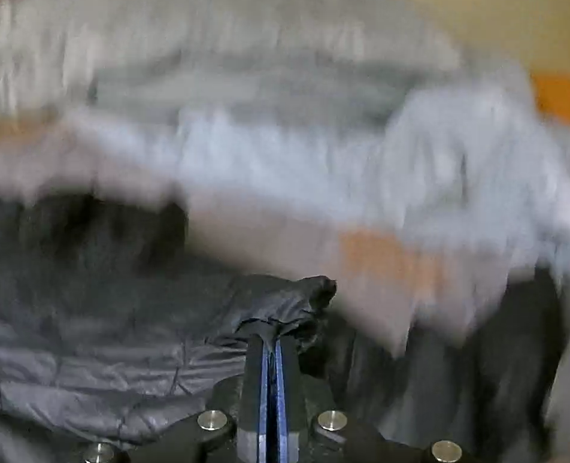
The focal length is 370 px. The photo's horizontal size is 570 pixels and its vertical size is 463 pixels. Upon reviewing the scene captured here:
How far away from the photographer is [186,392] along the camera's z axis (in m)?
0.173

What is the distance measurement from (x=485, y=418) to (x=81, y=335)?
0.246 meters

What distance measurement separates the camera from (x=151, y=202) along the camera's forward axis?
302mm

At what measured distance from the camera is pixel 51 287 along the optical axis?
21.1cm

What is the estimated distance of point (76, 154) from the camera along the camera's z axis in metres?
0.437

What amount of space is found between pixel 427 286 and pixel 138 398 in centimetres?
28.8

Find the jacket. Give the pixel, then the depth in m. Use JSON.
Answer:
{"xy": [32, 315], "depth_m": 0.193}

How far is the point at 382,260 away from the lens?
37.0 cm

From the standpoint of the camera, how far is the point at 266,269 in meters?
0.328

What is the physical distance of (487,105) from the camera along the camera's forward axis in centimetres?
45.7

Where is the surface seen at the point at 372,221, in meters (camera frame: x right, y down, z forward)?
(0.100, -0.012, 0.411)

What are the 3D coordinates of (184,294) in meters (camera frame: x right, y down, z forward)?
(-0.064, 0.040, 0.226)

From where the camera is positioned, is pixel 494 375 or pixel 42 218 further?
pixel 42 218

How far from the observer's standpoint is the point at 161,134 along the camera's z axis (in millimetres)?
472

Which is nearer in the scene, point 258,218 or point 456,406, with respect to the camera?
point 456,406

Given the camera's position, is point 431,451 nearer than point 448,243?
Yes

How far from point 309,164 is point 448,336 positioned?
0.263m

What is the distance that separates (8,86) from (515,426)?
75.8 cm
